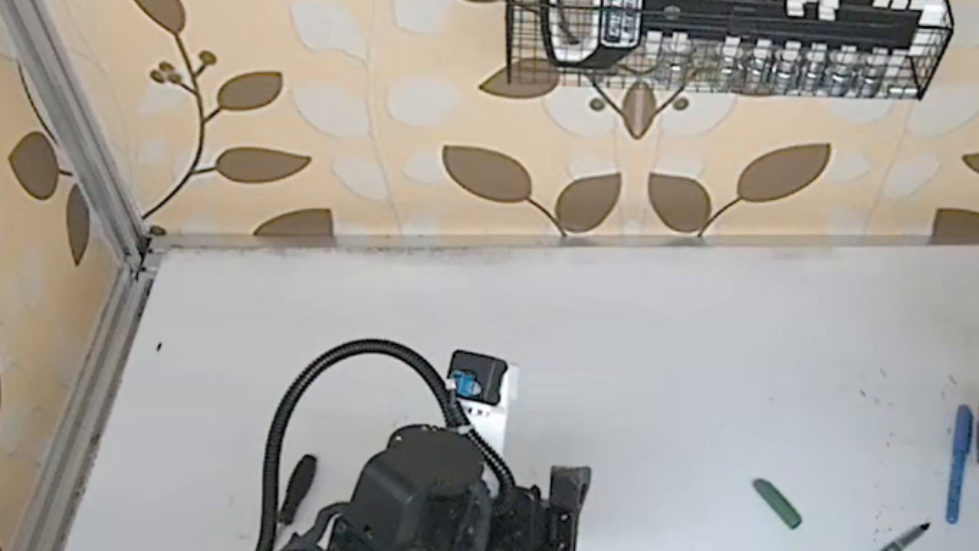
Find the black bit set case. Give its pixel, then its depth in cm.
(746, 25), 84.6 cm
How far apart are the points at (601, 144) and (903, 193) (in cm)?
35.0
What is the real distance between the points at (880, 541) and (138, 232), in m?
0.90
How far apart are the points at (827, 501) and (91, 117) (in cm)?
86.2
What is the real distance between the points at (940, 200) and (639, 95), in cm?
38.2
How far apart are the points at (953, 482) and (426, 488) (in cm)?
63.7
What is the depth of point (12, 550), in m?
1.03
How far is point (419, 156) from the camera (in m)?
1.17
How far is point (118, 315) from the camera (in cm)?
122.6
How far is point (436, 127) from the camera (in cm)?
113.4
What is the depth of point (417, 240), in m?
1.25
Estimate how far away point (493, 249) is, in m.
1.23
